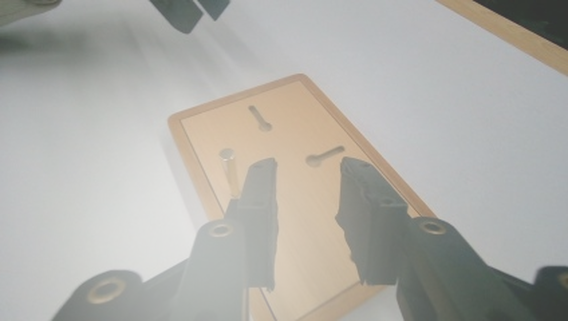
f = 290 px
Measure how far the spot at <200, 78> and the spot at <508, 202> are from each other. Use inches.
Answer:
10.6
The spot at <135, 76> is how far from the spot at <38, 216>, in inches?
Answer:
5.5
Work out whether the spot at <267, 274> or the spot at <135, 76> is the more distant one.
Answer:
spot at <135, 76>
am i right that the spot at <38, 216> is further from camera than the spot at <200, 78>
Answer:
No
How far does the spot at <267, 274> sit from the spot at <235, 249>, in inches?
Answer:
0.6
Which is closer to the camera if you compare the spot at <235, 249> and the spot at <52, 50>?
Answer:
spot at <235, 249>
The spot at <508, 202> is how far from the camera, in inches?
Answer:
8.2
